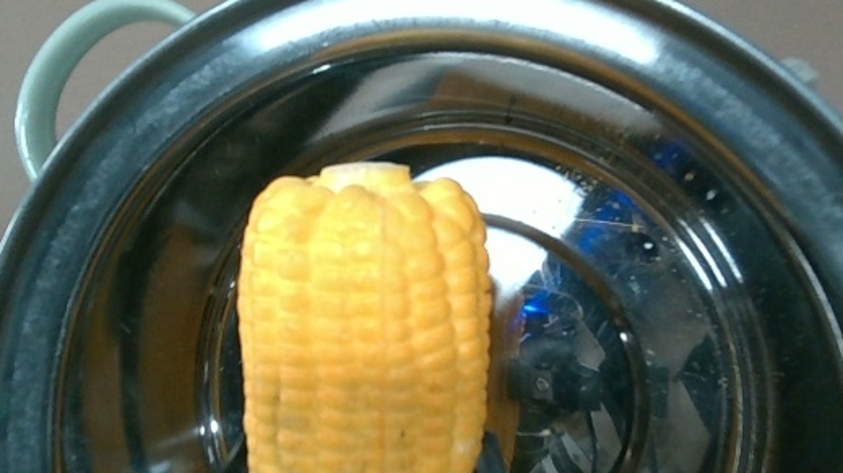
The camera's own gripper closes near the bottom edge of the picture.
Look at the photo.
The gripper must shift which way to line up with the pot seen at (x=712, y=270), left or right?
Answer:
Right.
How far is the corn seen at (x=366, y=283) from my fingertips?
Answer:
70 mm.
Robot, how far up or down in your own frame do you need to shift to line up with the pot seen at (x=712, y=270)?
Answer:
46 mm up.
